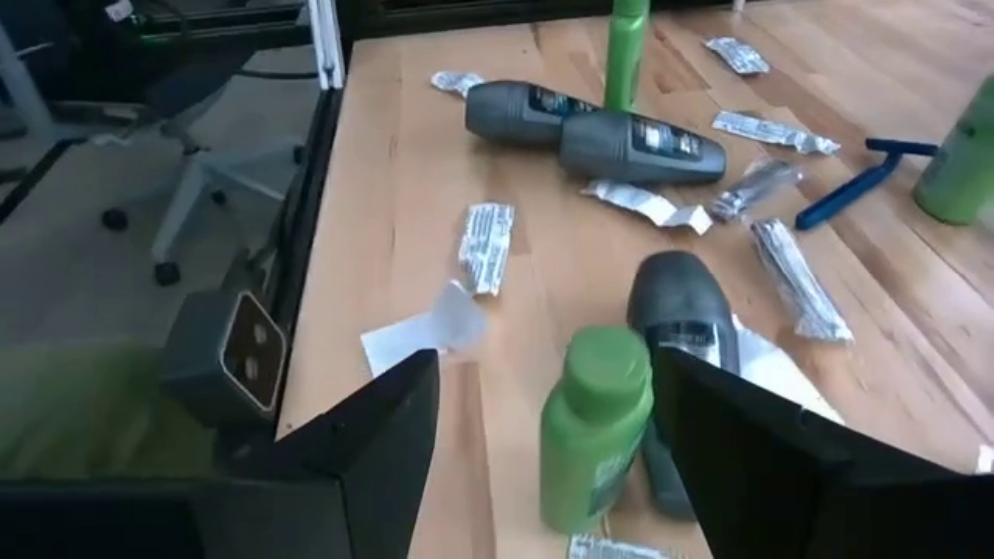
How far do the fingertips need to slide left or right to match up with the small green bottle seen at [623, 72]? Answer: Right: 2.8 inches.
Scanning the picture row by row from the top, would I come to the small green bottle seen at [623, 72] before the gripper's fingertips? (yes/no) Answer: Yes.
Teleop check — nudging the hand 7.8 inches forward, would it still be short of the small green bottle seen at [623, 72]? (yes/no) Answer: Yes.
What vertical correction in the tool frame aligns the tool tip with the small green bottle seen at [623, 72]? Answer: Up: 2.7 inches.
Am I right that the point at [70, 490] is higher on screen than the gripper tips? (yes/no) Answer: No.
